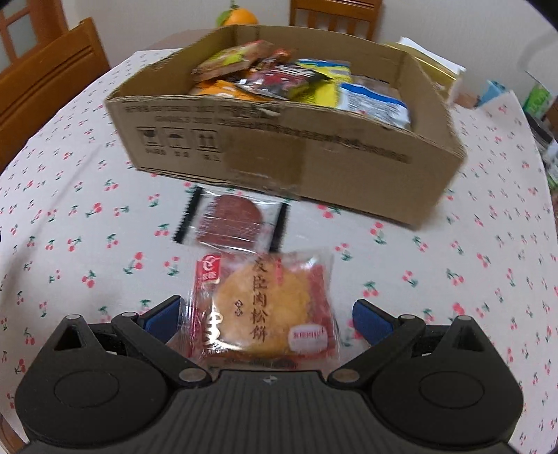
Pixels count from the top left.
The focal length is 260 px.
Q: What's the distance from my viewpoint to the shallow brown cardboard box located at (279, 157) (millimeters)? Digits only.
A: 158
Q: Next, the distance between the white cherry-print tablecloth located at (87, 244) and the shallow brown cardboard box located at (279, 157). [millimeters] Digits only.
A: 161
Q: Of the surface at (374, 317) and the white cherry-print tablecloth located at (87, 244), which sits deeper in the scene?
A: white cherry-print tablecloth located at (87, 244)
Q: depth from camera for the surface at (140, 164)
[millimeters] Digits only.
A: 198
Q: What's the distance from my viewpoint to the surface at (354, 267) (millimeters)? Digits only.
A: 166
Q: What's farther from the viewpoint: the surface at (261, 90) or the surface at (454, 283)?
A: surface at (261, 90)
